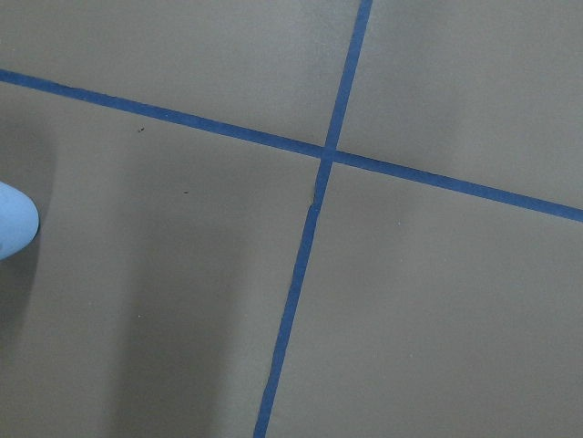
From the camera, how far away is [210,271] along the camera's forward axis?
355 millimetres

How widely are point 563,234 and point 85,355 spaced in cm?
41.8

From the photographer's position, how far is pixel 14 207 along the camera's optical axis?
30.4cm

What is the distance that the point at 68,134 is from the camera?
355 millimetres

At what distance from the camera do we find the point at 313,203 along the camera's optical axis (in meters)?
0.36

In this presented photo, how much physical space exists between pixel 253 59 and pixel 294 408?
0.30 metres

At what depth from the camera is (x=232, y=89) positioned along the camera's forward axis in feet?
1.17

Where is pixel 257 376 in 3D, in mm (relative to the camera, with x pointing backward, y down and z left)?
(-356, 134, 30)

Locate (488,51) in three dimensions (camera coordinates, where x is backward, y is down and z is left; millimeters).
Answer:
(-356, -141, -166)

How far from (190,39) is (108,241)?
18.3cm

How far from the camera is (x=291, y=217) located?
356 mm

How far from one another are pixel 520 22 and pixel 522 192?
0.14 metres

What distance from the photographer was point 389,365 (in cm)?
35.6

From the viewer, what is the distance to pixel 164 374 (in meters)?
0.35

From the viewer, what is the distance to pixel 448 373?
1.169ft

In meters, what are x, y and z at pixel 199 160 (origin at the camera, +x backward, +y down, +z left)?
(-0.355, -0.048, 0.079)

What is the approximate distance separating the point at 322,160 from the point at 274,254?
0.09 m

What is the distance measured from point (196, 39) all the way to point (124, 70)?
66 millimetres
